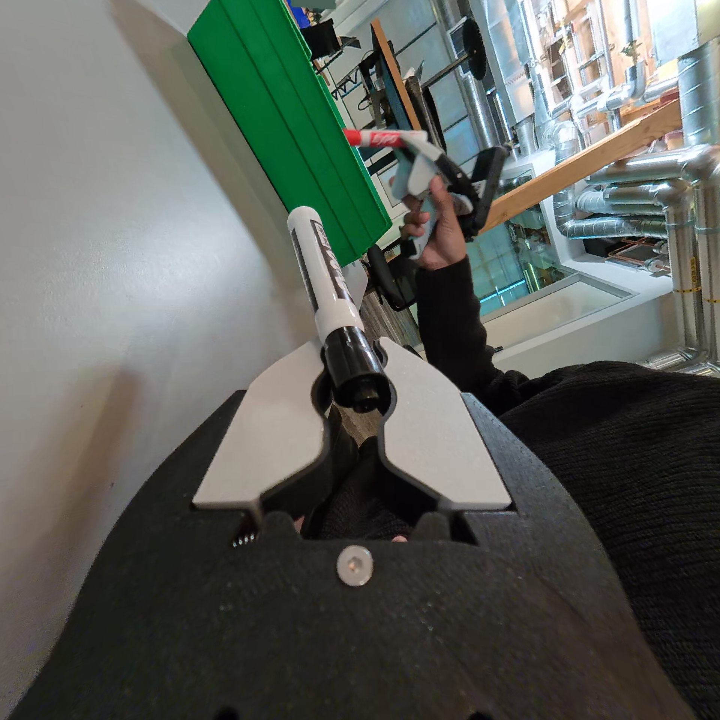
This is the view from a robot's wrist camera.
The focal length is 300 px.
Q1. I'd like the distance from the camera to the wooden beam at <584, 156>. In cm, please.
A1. around 236.5 centimetres

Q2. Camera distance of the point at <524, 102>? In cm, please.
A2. around 413.6 centimetres

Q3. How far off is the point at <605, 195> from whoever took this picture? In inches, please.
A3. around 105.8 inches

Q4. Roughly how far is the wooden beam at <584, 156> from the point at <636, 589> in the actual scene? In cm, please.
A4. around 320.7 centimetres

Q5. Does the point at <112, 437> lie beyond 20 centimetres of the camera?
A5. nope

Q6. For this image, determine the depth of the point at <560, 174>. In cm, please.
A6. around 243.0 centimetres

